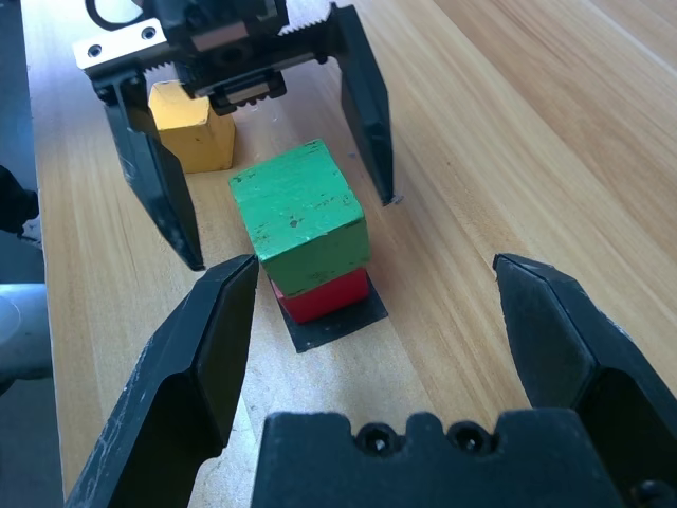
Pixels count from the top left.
Prompt: How far from the camera would you say the spot at pixel (439, 245) is (cm)? Roughly is fine. Just the number.
Response: 23

Prompt: For this image, is the spot at pixel (167, 174) less than 8 cm away from the camera?
Response: no

Prompt: Who's farther from the camera here, the spot at pixel (206, 469) or the spot at pixel (625, 148)?
Response: spot at pixel (625, 148)

Prompt: 7 cm — is the spot at pixel (383, 152) closer than that to the camera?
Response: no

Prompt: Distance, the spot at pixel (439, 245) to the spot at pixel (167, 174) (cm)? Roughly is fine. Just the number.
Response: 14

Prompt: camera to the spot at pixel (175, 119) distance pls
Give it in cm. Roughly is fine. Just the number.
Response: 25

